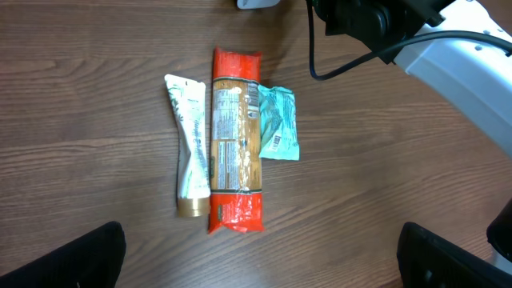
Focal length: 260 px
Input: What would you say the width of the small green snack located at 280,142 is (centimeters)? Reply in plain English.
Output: Edge to edge, the small green snack located at 280,142 spans 6.0 cm.
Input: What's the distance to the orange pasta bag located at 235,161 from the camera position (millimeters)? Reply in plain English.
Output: From the lens, the orange pasta bag located at 235,161 is about 405 mm away.
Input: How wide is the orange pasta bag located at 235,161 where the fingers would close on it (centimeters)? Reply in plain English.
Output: The width across the orange pasta bag located at 235,161 works out to 7.9 cm.
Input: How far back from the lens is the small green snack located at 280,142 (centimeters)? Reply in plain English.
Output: Looking through the camera, the small green snack located at 280,142 is about 43.8 cm away.
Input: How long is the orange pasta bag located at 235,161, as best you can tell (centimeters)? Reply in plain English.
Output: The physical length of the orange pasta bag located at 235,161 comes to roughly 28.5 cm.
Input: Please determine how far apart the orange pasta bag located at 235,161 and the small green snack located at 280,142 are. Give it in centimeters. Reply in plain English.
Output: The real-world distance between the orange pasta bag located at 235,161 and the small green snack located at 280,142 is approximately 8.5 cm.
